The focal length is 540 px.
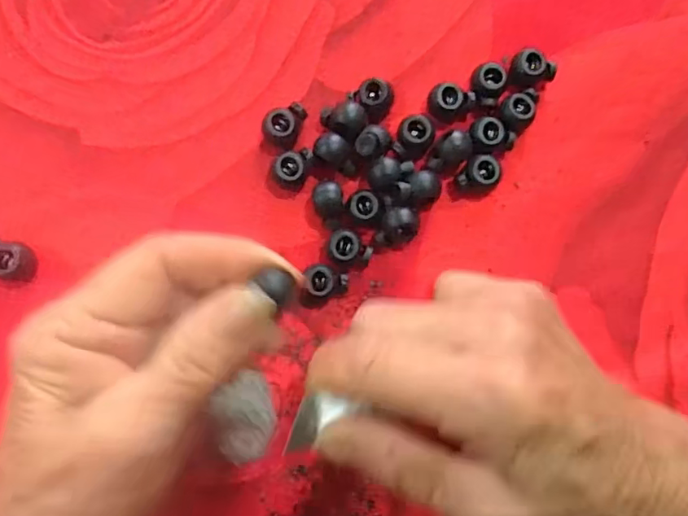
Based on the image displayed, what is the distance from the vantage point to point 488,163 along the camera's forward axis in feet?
0.719

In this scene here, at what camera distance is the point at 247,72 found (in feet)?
0.761

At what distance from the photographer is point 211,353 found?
0.158 metres

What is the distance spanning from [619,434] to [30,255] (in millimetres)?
218

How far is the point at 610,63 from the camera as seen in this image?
0.236 m

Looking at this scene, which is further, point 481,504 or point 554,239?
point 554,239

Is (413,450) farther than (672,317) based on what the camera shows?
No

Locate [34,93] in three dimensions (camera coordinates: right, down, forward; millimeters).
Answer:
(-126, -67, 224)

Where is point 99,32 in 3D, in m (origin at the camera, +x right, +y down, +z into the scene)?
(-0.101, -0.093, 0.226)

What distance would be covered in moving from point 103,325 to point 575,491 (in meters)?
0.144

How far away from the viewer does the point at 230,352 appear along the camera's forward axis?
160mm

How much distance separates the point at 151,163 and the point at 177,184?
14mm

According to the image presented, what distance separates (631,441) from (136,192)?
200 millimetres

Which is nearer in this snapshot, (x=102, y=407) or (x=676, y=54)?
(x=102, y=407)

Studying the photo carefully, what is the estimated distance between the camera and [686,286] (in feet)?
0.751

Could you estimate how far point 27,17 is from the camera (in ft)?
0.739

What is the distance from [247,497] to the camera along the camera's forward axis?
0.213m

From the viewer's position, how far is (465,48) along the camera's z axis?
23.2 centimetres

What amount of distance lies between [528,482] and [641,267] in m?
0.126

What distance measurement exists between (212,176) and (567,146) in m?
0.154

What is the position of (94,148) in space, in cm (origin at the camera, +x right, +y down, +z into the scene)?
(-10.2, -4.5, 22.4)
